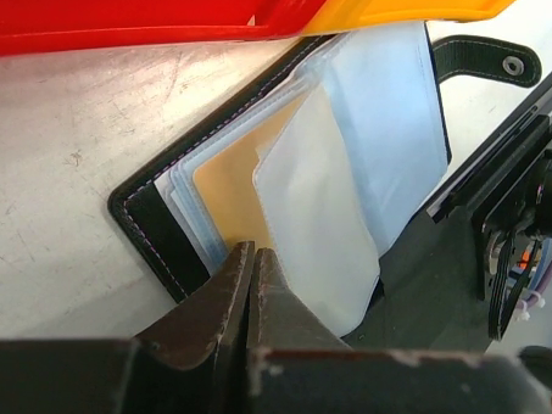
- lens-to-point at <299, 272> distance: 170 millimeters
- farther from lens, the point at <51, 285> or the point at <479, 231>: the point at <479, 231>
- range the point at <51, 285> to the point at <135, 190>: 32 millimeters
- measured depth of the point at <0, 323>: 112 millimeters
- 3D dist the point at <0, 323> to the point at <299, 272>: 94 millimeters
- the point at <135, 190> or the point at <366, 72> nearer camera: the point at <135, 190>
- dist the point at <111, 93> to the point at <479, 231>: 248 millimeters
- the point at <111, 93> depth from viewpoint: 120 millimeters
